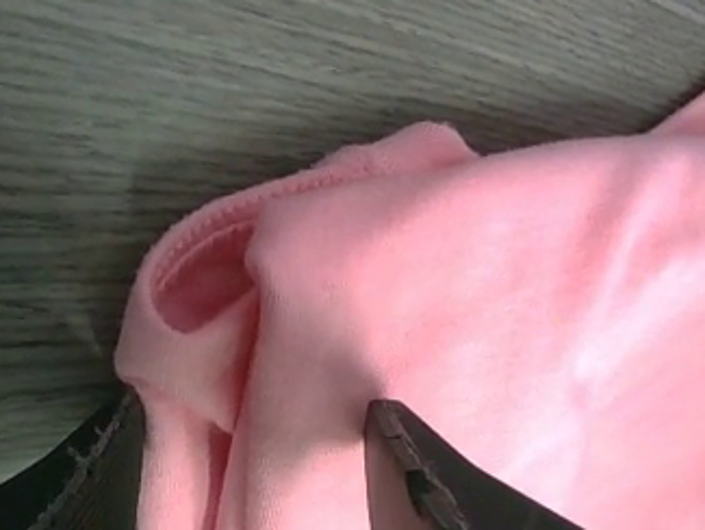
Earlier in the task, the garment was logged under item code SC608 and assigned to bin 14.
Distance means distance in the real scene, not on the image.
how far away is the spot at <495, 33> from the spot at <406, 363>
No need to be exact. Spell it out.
Seven centimetres.

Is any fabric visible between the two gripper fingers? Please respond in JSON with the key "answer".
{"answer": "yes"}

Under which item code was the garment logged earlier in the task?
Item code SC608.

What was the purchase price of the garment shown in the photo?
The purchase price cannot be determined from the photo.

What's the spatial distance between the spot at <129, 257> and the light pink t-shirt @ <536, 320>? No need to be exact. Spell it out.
Eight centimetres.

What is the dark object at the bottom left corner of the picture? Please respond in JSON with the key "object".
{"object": "gripper finger"}

